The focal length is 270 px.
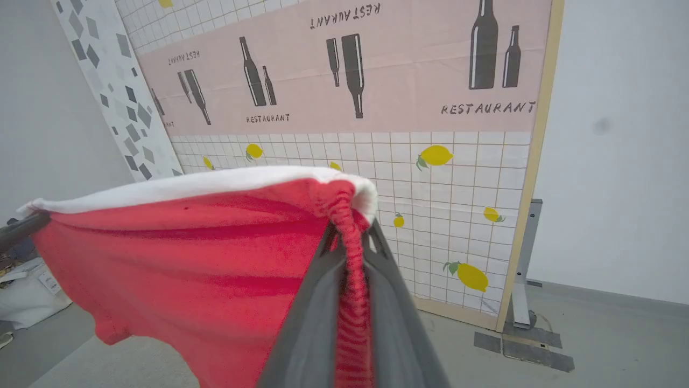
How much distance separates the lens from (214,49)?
0.717 metres

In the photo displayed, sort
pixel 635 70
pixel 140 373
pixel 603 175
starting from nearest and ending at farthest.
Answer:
pixel 140 373, pixel 635 70, pixel 603 175

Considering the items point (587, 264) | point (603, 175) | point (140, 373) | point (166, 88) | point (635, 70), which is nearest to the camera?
point (140, 373)

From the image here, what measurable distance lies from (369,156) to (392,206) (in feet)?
0.476

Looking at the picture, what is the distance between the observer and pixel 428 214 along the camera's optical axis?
65.1 cm

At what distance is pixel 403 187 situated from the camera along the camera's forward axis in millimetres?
649

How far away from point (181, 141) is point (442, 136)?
931 mm

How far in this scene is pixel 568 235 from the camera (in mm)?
681

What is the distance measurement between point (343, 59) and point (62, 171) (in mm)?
1452

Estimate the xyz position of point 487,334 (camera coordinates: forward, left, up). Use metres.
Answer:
(0.709, -0.390, -0.382)

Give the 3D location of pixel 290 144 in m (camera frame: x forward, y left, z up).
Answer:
(0.752, 0.152, 0.138)

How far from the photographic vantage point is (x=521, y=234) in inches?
22.26

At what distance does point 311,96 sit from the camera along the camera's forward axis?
651 mm

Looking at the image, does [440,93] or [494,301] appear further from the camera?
[494,301]

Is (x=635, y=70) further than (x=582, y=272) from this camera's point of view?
No

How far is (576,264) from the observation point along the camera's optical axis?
70.6 centimetres

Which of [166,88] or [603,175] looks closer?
[603,175]

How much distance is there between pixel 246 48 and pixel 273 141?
24.8 centimetres

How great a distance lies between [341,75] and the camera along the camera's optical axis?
23.26 inches

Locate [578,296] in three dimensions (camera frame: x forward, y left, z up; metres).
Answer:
(0.738, -0.673, -0.296)

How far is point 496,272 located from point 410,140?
1.248 ft

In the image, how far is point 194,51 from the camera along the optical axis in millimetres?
753

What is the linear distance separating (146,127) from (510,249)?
1.313 m
